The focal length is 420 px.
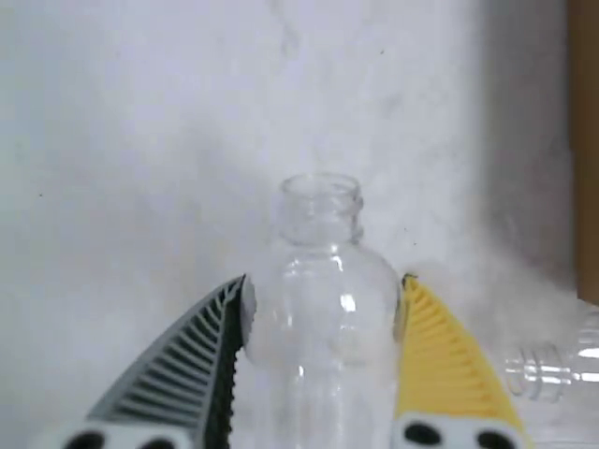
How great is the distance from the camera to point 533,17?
0.555 ft

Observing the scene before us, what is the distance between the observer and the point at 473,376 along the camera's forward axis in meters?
0.091

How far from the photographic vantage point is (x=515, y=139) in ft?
0.550

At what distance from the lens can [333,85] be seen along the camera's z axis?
173mm

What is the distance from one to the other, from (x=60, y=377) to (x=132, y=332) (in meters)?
0.036

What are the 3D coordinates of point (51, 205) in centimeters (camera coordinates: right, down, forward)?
(-10.5, -0.8, 18.0)

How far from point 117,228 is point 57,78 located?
0.070 m

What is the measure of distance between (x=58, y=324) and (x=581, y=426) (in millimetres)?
214

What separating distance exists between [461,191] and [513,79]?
4.9cm

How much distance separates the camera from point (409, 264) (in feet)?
0.555

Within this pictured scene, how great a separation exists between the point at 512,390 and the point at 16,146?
0.227m

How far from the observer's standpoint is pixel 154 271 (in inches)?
6.93

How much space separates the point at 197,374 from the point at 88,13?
0.166m

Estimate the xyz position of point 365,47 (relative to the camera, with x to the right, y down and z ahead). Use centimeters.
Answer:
(2.7, -7.3, 17.3)

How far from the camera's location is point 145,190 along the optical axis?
0.178m

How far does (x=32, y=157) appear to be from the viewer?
181 mm

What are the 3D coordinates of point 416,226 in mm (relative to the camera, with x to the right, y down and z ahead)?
(47, 1, 170)

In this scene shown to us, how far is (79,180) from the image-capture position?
179mm
